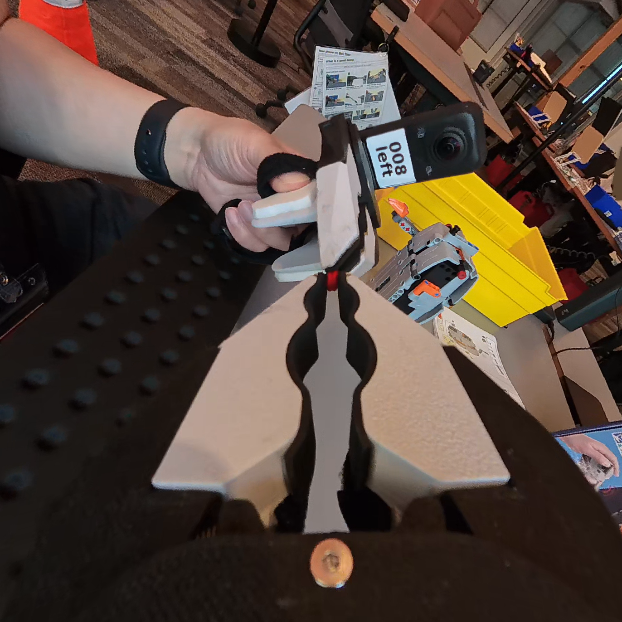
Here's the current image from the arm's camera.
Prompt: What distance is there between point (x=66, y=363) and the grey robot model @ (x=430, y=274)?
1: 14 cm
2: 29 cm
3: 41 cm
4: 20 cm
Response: 2

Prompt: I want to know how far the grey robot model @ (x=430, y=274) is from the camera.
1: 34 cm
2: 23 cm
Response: 1

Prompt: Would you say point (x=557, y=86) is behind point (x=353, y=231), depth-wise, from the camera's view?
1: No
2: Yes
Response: 2

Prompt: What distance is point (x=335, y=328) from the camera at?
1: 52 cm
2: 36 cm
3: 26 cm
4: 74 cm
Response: 2

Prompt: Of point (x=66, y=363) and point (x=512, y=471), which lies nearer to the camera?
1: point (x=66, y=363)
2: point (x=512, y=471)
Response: 2

